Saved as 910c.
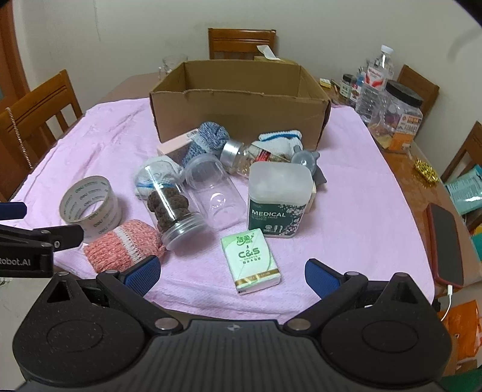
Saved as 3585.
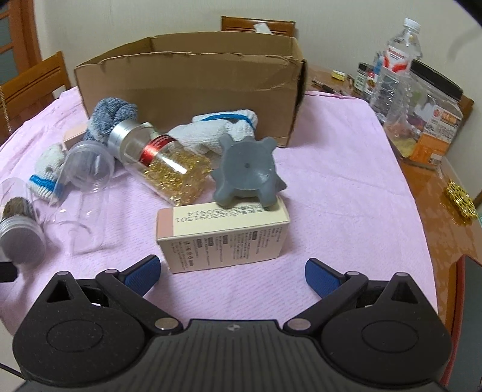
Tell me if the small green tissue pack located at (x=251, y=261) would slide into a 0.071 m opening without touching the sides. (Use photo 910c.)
yes
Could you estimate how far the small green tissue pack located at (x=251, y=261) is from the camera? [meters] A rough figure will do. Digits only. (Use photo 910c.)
0.22
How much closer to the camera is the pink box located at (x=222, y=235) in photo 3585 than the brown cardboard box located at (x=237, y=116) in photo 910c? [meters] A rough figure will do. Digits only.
0.21
